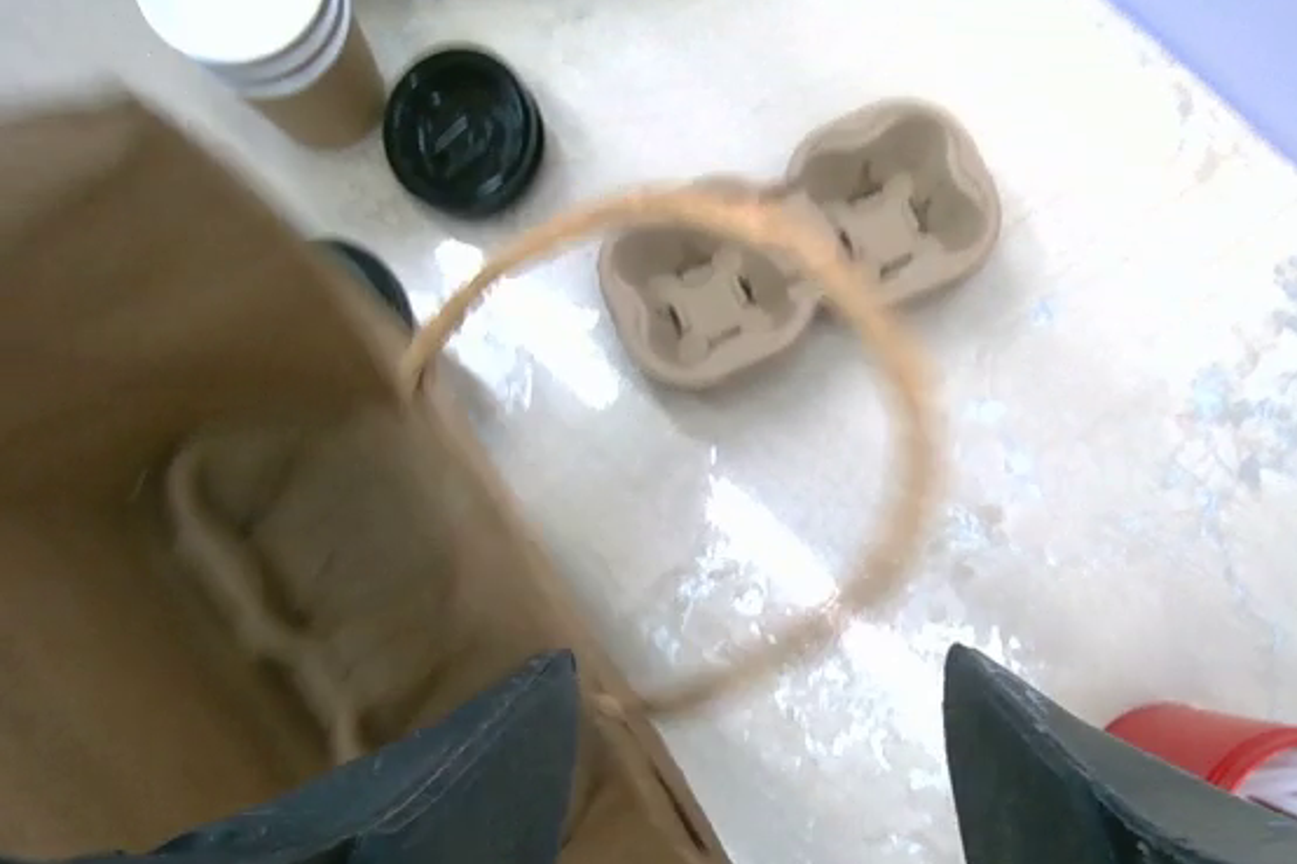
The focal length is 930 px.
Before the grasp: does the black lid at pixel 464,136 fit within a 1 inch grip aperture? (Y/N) N
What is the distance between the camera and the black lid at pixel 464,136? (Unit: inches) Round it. about 21 inches
